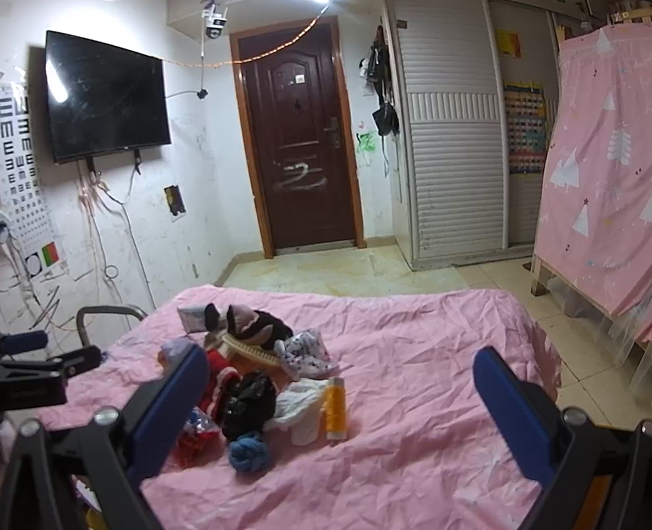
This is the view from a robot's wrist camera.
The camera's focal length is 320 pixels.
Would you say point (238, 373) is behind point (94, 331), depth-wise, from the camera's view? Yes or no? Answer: No
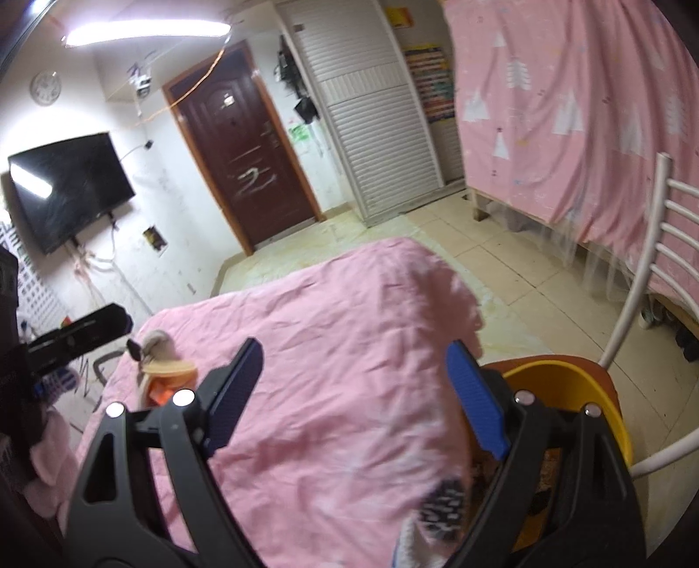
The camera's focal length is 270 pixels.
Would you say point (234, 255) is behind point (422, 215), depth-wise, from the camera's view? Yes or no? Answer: Yes
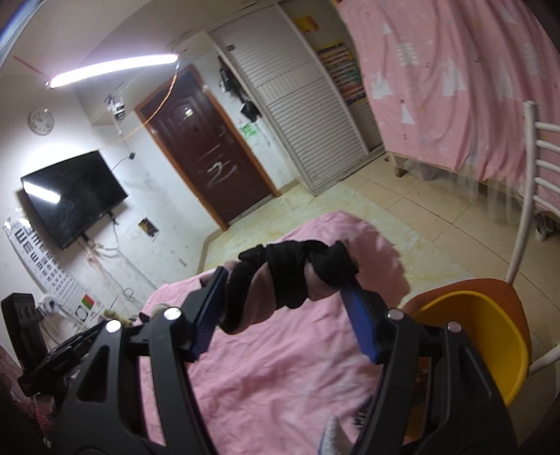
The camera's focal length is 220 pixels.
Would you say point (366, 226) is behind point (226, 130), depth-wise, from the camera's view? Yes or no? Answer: No
